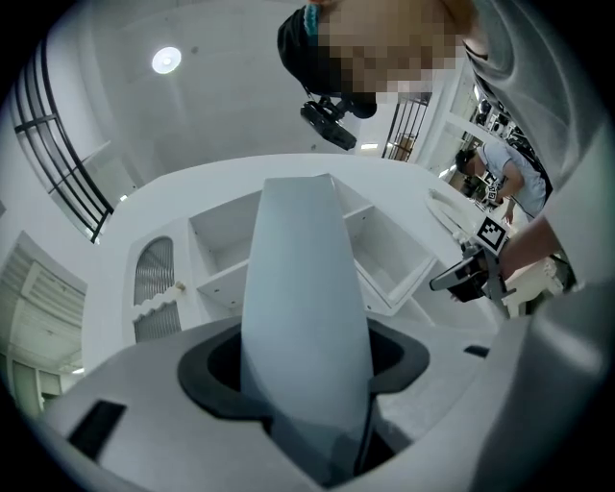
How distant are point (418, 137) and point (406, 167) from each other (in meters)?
1.947

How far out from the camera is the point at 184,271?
333 millimetres

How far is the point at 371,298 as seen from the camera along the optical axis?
34.5 centimetres

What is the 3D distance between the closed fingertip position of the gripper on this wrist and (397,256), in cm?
58.4

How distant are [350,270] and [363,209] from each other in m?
0.512

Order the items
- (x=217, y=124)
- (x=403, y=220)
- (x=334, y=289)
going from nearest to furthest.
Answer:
(x=334, y=289), (x=403, y=220), (x=217, y=124)

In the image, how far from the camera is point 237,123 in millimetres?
2834

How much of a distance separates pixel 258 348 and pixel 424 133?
4.151 m

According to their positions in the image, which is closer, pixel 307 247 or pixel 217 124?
pixel 307 247

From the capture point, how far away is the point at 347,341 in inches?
2.63

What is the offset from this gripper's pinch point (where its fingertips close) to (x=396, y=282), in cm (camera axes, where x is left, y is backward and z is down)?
(-40.8, -50.0, 12.8)

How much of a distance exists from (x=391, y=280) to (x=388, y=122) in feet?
18.794

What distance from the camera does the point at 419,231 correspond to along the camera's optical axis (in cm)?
84.6

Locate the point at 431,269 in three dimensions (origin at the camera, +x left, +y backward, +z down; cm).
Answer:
(-46.4, -44.2, 9.7)

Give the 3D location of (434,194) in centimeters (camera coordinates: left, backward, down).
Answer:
(-125.9, -112.9, -48.6)

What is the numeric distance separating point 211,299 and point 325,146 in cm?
555.8

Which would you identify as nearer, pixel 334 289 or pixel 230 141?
pixel 334 289

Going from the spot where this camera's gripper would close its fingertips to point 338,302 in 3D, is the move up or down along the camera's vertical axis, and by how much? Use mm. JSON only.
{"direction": "up", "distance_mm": 20}

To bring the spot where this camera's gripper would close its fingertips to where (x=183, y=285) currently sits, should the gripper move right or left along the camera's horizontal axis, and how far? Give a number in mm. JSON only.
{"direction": "left", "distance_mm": 328}

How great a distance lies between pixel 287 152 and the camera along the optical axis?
420.9 cm

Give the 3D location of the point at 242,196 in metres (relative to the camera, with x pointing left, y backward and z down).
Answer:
(0.271, -0.561, -0.196)

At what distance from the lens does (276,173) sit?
4.062 feet

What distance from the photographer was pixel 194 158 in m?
2.862

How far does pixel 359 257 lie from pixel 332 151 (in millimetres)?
5406

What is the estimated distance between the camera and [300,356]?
0.063 m

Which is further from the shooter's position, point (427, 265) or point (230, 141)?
point (230, 141)

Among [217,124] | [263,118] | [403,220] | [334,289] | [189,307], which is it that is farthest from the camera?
[263,118]
